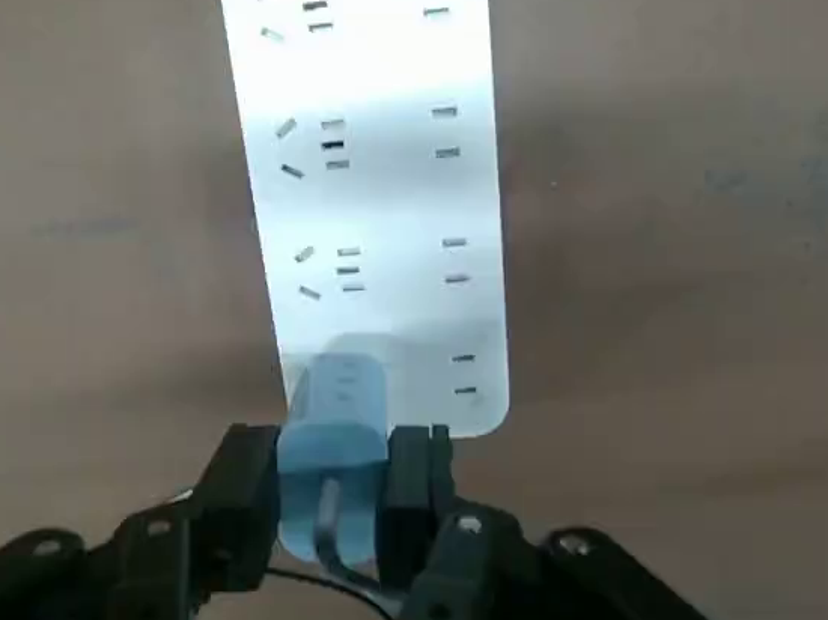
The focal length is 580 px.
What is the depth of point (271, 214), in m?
0.193
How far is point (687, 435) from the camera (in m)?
0.231
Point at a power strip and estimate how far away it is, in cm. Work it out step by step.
Pixel: (356, 3)
Opposite edges: (250, 176), (495, 161)
Size in the image = √((495 - 250)² + (176 - 161)²) = 245 px
Real size ≈ 7.9 cm
Depth = focal length · real size / size in the image = 580 · 7.9 / 245 = 18.7 cm
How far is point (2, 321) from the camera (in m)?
0.235
